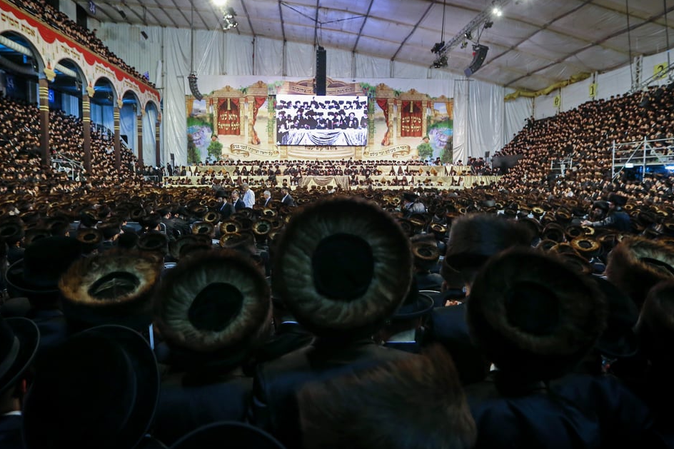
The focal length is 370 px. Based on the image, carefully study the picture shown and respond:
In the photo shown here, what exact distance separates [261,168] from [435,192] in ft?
40.5

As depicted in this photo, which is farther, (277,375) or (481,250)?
(481,250)

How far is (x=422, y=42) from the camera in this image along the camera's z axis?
2281 cm

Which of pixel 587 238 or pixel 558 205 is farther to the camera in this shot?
pixel 558 205

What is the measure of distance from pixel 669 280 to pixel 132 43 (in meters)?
33.9

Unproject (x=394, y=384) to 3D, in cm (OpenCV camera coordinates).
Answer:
(13, 35, 85)

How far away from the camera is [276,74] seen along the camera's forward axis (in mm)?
27824

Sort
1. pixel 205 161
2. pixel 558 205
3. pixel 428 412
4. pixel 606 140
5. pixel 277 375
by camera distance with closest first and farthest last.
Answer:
pixel 428 412
pixel 277 375
pixel 558 205
pixel 606 140
pixel 205 161

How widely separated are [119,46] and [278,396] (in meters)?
33.9

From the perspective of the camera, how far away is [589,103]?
22.5 m

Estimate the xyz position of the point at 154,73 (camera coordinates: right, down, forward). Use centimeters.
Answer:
(-1405, -1166, 2718)

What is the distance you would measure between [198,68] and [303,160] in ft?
35.3

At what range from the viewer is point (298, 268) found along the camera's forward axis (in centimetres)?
134

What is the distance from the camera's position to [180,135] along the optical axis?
90.4 ft

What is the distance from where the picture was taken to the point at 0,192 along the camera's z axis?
36.2ft

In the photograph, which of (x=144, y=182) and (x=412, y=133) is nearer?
(x=144, y=182)

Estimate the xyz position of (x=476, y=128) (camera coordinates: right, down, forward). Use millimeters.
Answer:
(11072, -7680, 29192)

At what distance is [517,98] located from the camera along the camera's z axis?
94.8 ft

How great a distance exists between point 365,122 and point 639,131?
1628cm

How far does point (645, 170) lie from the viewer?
16.2m

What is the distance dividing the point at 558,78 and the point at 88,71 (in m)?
28.4

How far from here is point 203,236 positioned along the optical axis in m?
4.07

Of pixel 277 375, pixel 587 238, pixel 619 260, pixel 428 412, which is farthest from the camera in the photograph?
pixel 587 238
